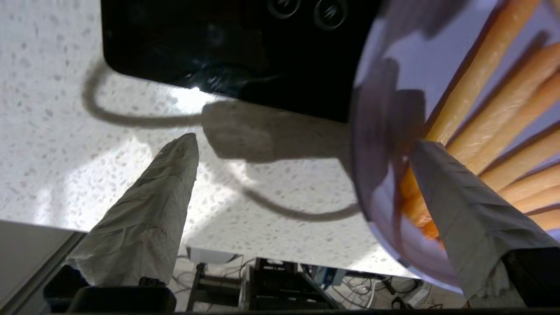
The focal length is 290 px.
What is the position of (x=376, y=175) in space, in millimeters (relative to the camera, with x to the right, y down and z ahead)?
(44, 6, 128)

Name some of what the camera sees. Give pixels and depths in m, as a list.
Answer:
- plate (411, 56): 0.110 m

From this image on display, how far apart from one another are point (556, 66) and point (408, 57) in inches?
2.34

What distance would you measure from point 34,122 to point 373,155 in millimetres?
156

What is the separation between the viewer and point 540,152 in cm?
12.7

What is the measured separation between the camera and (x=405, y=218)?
14.5 cm

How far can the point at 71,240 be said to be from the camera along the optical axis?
880 millimetres

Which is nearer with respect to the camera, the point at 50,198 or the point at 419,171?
the point at 419,171

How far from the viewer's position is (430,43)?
0.108 metres

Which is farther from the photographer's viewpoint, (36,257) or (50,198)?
(36,257)

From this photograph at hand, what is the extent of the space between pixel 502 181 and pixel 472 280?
0.079m

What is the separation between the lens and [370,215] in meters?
0.126

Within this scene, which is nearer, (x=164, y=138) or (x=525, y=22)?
(x=525, y=22)

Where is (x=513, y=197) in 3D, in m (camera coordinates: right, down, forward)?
(0.115, 0.018, 0.138)

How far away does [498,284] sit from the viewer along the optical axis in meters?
0.069

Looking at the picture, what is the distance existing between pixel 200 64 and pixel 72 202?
108 mm

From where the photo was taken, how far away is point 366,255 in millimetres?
175

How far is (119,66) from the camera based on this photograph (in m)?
0.118
